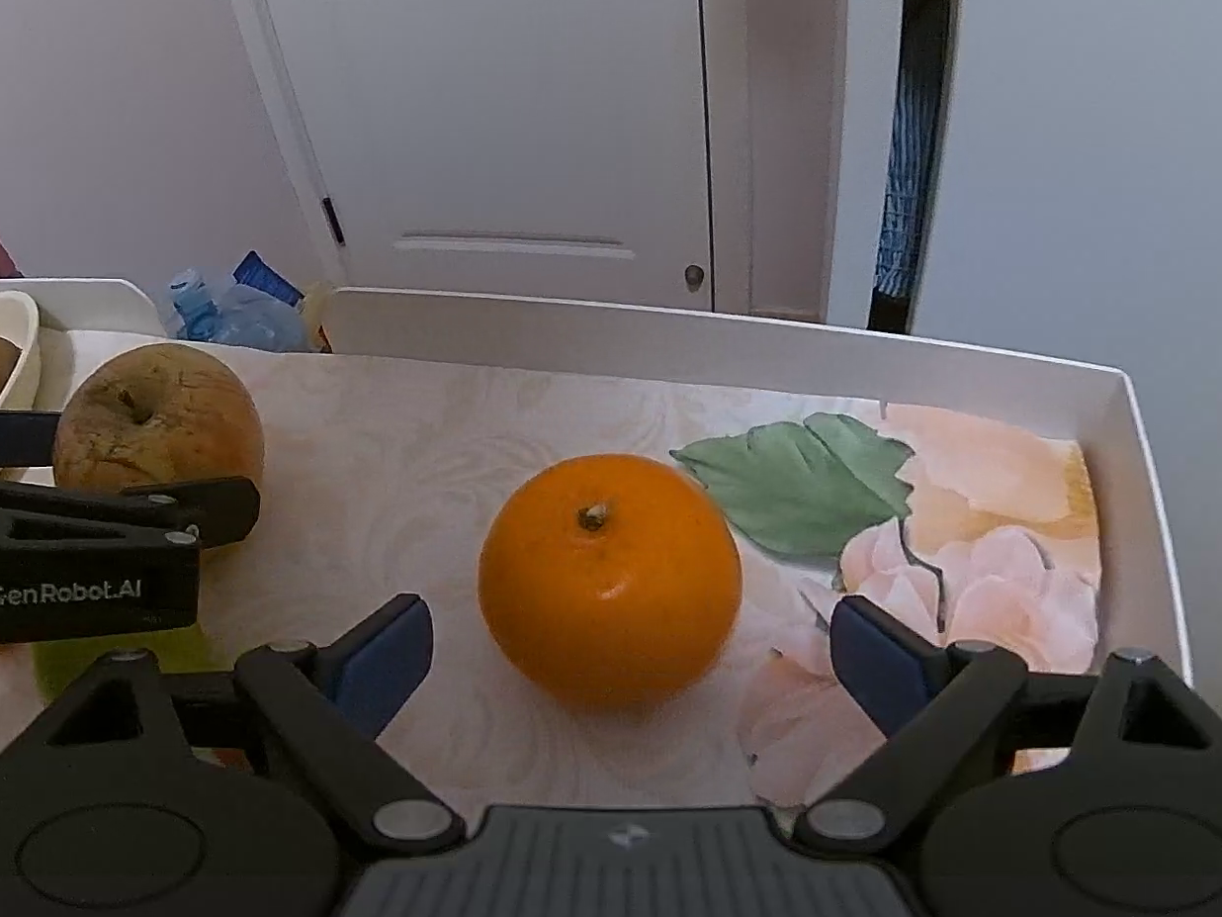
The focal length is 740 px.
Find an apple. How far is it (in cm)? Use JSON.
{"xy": [162, 414], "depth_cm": 18.3}
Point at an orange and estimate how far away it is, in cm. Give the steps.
Location: (607, 566)
Edges: (479, 581), (741, 581)
Size in the image = 741 − 479 = 262 px
Actual size ≈ 5.7 cm
Distance = focal length × actual size ÷ size in the image = 740 × 5.7 ÷ 262 = 16.1 cm
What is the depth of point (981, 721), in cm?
7.0
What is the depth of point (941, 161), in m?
0.231
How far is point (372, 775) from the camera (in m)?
0.063
